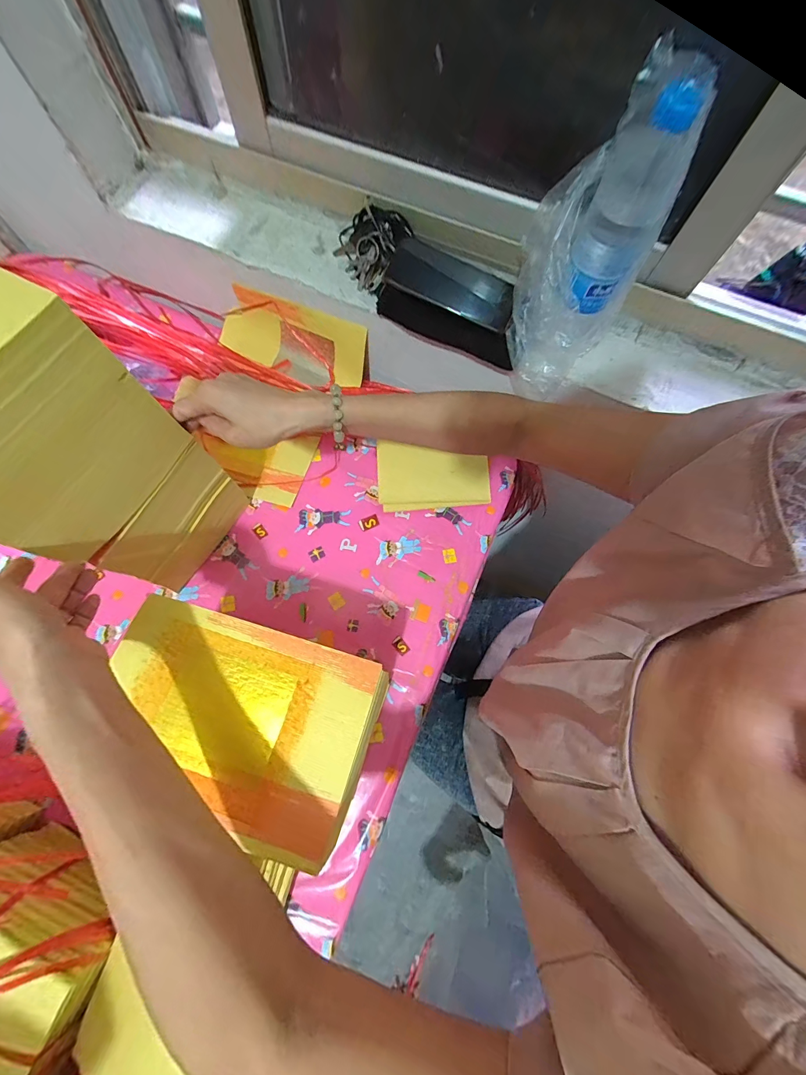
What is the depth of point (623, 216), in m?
0.314
